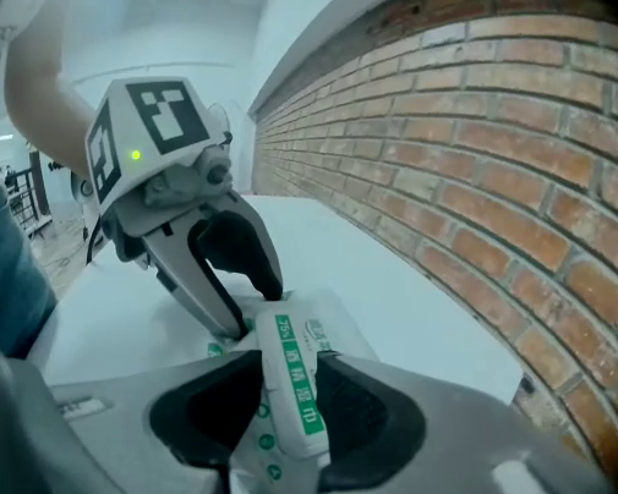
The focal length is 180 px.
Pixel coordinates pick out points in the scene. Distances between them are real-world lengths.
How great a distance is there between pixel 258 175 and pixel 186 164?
212.8 centimetres

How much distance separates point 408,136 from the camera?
0.365 m

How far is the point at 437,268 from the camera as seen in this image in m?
0.323

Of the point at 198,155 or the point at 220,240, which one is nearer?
the point at 198,155

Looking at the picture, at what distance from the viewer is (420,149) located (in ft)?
1.124

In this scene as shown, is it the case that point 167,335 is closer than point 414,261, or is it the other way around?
point 167,335

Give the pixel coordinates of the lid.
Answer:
[291,372]

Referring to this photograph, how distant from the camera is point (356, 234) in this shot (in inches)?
19.35

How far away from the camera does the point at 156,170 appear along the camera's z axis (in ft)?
0.273

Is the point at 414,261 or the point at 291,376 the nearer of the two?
the point at 291,376

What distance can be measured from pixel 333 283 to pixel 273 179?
1323 millimetres

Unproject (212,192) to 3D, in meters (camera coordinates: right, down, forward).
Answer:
(-0.079, -0.046, 0.138)

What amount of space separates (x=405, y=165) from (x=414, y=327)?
1.105ft

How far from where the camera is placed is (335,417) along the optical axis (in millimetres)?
74

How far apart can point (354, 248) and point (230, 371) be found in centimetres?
37.3

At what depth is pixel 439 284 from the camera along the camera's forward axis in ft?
1.040

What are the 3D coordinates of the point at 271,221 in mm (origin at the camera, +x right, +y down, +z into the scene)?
(-98, -66, 473)

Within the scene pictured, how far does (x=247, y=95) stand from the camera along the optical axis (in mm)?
2094
